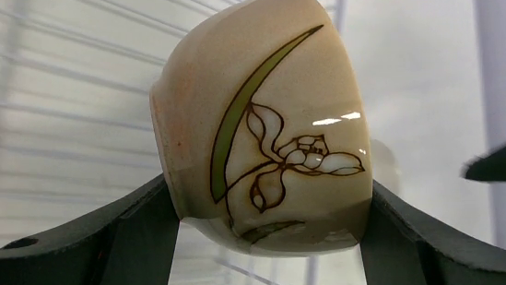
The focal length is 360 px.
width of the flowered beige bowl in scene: 6.7 cm
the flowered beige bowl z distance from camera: 11.0 cm
